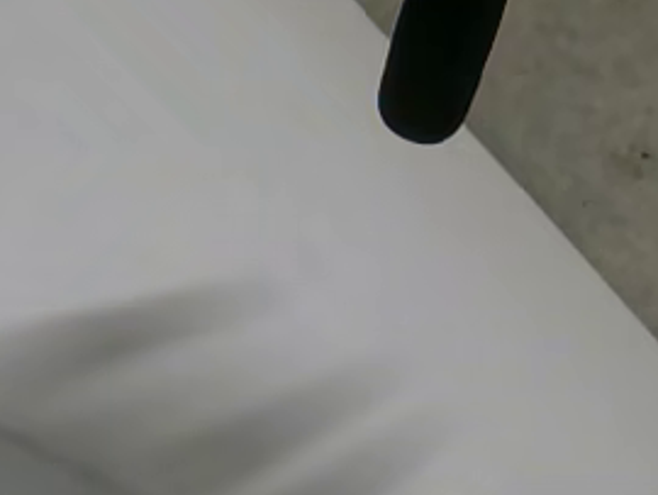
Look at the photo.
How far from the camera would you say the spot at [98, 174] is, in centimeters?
31.7 centimeters
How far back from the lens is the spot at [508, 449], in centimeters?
37.5 centimeters
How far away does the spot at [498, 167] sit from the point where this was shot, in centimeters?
67.8 centimeters
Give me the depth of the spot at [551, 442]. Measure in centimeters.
40.7 centimeters
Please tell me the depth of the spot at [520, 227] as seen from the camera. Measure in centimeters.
61.0 centimeters
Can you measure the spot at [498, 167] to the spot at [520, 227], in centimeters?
8.1 centimeters
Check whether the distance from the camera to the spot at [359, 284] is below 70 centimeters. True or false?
true
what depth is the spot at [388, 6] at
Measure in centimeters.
71.9 centimeters
